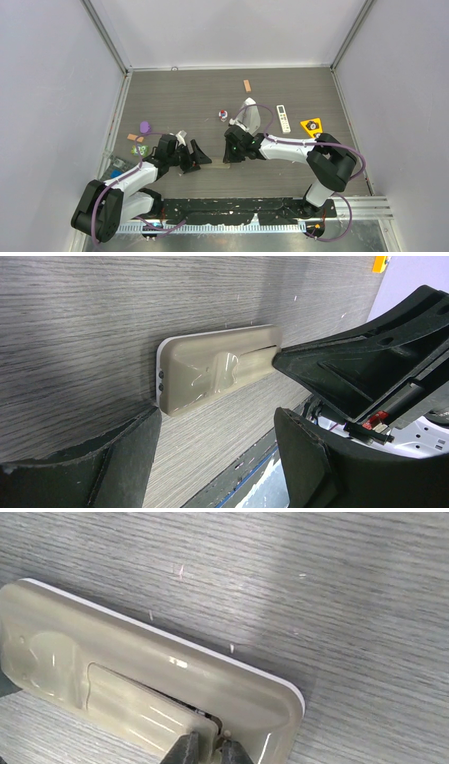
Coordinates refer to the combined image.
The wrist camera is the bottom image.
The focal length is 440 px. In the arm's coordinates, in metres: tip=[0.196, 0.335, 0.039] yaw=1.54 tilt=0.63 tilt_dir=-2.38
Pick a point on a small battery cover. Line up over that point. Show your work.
Small battery cover: at (136, 701)
Going straight down, the gripper lands at: (241, 715)
Offset right in the picture ≈ -0.032 m
Offset up in the picture ≈ 0.009 m
Picture right, in the arm's axes = (cos(yaw), sin(yaw)) = (cos(1.54), sin(1.54)) = (0.031, 1.000)
Picture up, in the arm's axes = (-sin(yaw), cos(yaw)) = (-1.000, 0.031)
Move = offset right × picture right + offset up × picture up = -0.032 × (0.031, 1.000) + 0.009 × (-1.000, 0.031) = (-0.010, -0.032) m
New position = tip + move = (0.196, 0.335) + (-0.010, -0.032) = (0.186, 0.303) m
Distance to move = √((-0.010)² + (-0.032)²) = 0.034 m
Lined up before moving (within 0.02 m)? 0.034 ≥ 0.02, so no
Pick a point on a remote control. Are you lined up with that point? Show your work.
Remote control: at (119, 646)
Going straight down, the gripper lands at: (241, 715)
Offset right in the picture ≈ -0.041 m
Offset up in the picture ≈ 0.028 m
Picture right, in the arm's axes = (cos(yaw), sin(yaw)) = (cos(1.54), sin(1.54)) = (0.031, 1.000)
Picture up, in the arm's axes = (-sin(yaw), cos(yaw)) = (-1.000, 0.031)
Move = offset right × picture right + offset up × picture up = -0.041 × (0.031, 1.000) + 0.028 × (-1.000, 0.031) = (-0.029, -0.040) m
New position = tip + move = (0.196, 0.335) + (-0.029, -0.040) = (0.167, 0.295) m
Distance to move = √((-0.029)² + (-0.040)²) = 0.049 m
Lined up (within 0.02 m)? 0.049 ≥ 0.02, so no
